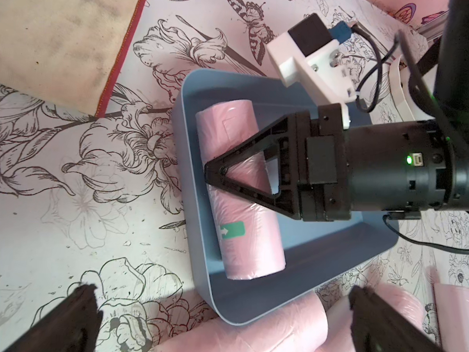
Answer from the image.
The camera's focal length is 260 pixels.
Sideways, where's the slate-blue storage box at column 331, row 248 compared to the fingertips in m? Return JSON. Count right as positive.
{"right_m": 0.118}

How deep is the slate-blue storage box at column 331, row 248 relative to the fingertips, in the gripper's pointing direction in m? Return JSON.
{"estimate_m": 0.158}

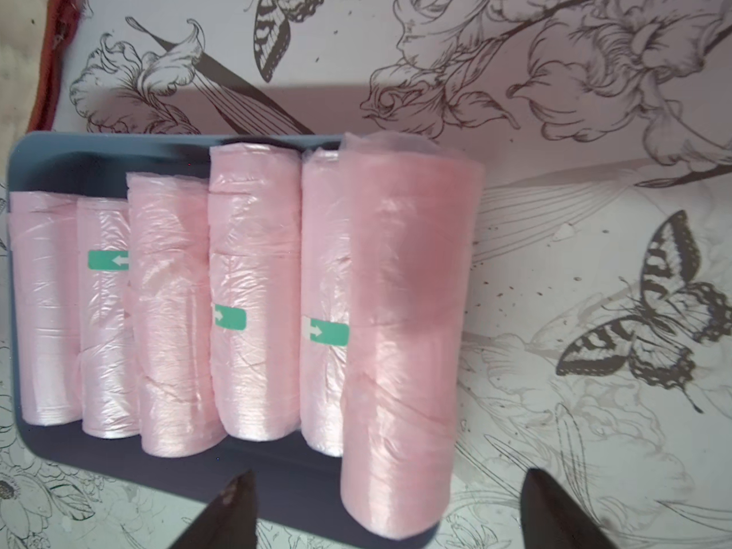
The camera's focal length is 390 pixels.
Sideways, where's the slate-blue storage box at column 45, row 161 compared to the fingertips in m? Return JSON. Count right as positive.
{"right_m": -0.214}

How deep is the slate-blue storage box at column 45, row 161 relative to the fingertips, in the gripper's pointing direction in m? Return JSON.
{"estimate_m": 0.177}

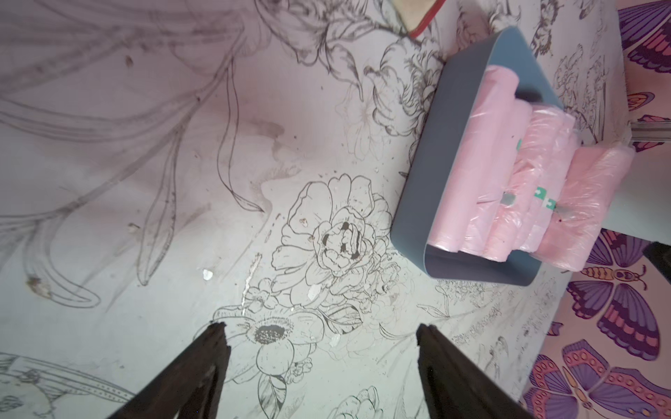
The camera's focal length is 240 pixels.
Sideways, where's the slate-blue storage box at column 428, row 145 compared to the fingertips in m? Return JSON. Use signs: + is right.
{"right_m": 0.085}

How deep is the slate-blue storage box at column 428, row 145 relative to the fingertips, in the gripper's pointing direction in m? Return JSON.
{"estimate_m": 0.132}

